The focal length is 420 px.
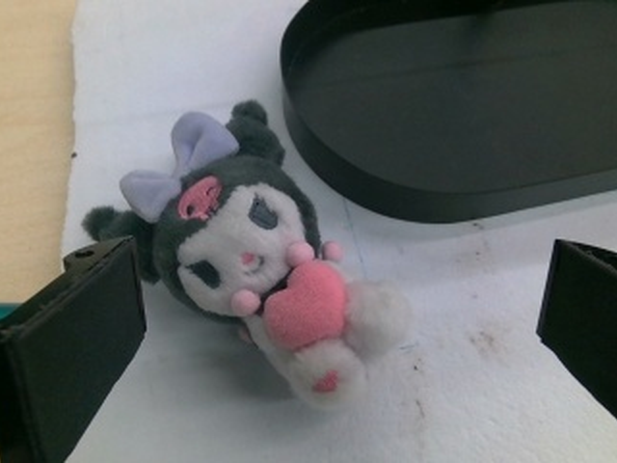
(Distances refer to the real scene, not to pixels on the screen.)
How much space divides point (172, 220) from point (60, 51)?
0.20 m

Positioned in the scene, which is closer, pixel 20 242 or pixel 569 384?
pixel 569 384

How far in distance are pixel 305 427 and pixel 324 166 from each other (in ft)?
0.38

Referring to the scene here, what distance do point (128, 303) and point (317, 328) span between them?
2.43 inches

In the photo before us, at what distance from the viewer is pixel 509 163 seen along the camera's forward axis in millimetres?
220

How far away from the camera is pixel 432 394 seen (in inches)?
6.82

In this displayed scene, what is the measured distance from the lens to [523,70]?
0.25 m

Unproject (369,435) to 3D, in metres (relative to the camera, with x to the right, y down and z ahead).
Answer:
(0.024, 0.081, 0.166)

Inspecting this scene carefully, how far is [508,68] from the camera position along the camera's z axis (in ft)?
0.81

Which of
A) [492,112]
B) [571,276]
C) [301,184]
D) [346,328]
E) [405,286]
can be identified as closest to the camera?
[571,276]

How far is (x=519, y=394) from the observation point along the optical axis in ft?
0.57

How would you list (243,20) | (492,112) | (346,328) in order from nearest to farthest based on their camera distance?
1. (346,328)
2. (492,112)
3. (243,20)

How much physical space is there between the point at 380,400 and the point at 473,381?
4.0cm

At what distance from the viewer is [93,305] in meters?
0.07

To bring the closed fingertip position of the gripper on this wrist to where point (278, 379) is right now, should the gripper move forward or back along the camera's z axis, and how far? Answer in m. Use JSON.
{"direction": "forward", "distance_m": 0.059}

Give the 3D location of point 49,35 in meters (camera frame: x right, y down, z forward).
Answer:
(-0.172, -0.130, 0.272)

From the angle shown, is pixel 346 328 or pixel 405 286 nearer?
pixel 346 328

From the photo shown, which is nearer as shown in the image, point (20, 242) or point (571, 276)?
point (571, 276)

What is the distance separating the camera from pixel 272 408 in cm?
16.9

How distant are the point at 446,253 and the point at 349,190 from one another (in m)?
0.05

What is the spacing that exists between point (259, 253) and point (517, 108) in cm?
17.9

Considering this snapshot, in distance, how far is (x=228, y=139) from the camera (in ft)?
0.53

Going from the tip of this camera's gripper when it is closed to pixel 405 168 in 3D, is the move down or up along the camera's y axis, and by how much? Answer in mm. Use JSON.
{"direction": "up", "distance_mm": 40}

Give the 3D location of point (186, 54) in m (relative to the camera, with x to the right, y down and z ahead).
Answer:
(-0.072, -0.104, 0.245)

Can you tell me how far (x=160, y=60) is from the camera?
24.3 cm

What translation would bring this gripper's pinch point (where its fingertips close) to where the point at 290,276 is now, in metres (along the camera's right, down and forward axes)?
(-0.013, 0.008, 0.028)

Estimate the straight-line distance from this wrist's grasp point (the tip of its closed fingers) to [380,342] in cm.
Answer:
3.6
